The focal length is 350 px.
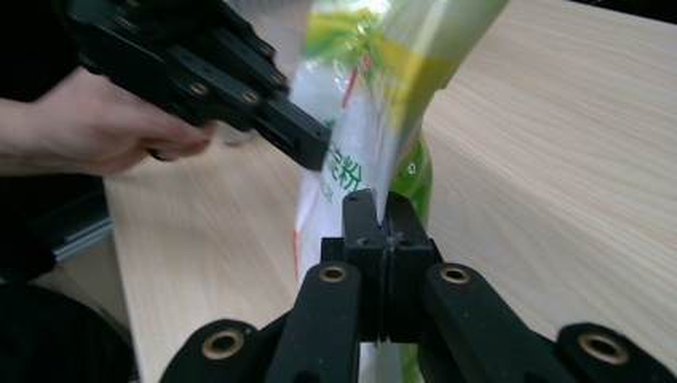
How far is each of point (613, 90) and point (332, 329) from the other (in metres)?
0.384

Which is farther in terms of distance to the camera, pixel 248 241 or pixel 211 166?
pixel 211 166

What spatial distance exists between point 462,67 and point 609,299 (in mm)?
275

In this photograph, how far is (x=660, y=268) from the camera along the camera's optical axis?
0.208m

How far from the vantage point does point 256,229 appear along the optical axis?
0.938 ft

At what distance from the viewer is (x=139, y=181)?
352 millimetres

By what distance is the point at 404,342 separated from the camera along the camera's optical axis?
80mm

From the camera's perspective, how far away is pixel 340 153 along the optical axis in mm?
142

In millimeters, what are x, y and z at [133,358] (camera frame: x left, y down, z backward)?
(198, 161, -333)

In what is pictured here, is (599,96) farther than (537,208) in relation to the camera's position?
Yes

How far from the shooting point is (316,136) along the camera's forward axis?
0.541 ft

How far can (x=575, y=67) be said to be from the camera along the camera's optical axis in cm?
35.0

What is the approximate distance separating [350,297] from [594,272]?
0.219 m

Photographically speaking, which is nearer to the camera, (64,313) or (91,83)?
(91,83)

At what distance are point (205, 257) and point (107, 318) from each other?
0.603 feet

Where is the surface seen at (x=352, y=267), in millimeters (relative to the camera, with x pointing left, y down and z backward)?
(-3, 16, -74)

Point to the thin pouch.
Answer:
(368, 120)

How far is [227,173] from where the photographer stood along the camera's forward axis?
0.339 m
